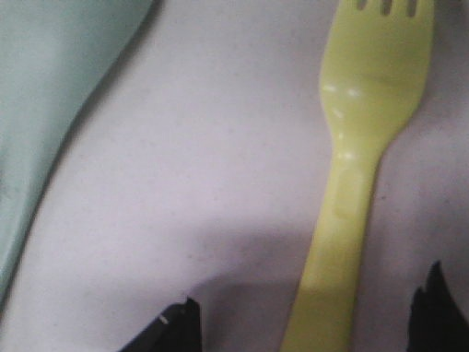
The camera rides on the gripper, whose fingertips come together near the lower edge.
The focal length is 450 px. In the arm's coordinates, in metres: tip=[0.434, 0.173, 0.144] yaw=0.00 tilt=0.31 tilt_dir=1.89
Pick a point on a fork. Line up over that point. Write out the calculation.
Fork: at (375, 64)
Going straight down, the gripper lands at: (306, 325)
Gap right in the image ≈ 0.019 m
Gap up in the image ≈ 0.067 m
Image right, in the arm's axes = (cos(yaw), sin(yaw)) = (cos(0.00), sin(0.00)) = (1.000, 0.000)
Image up, in the arm's axes = (-sin(yaw), cos(yaw)) = (0.000, 1.000)
Move = gap right * image right + gap up * image up = 0.019 * (1.000, 0.000) + 0.067 * (0.000, 1.000) = (0.019, 0.067) m
Goal = tip + move = (0.434, 0.173) + (0.019, 0.067) = (0.453, 0.240) m
Length of the move = sqrt(0.019^2 + 0.067^2) = 0.070 m
Lined up before moving (within 0.02 m)? 0.070 >= 0.02, so no
